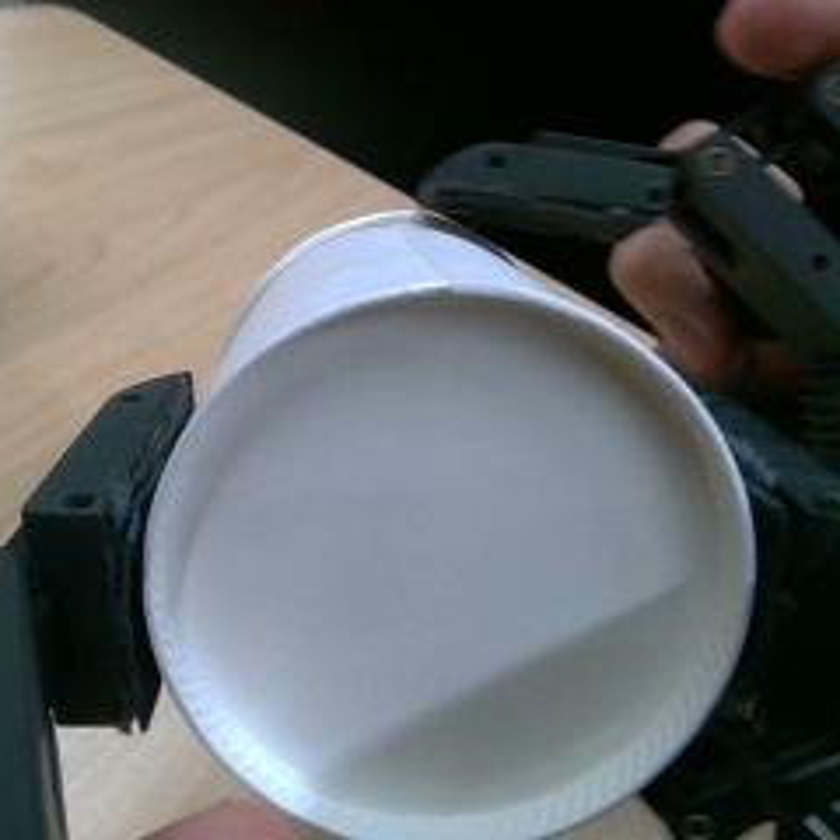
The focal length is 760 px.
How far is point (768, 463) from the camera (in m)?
0.081
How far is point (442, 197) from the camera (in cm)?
13.7
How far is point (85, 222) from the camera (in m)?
0.374
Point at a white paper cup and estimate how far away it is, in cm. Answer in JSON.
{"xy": [453, 537], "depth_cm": 7.6}
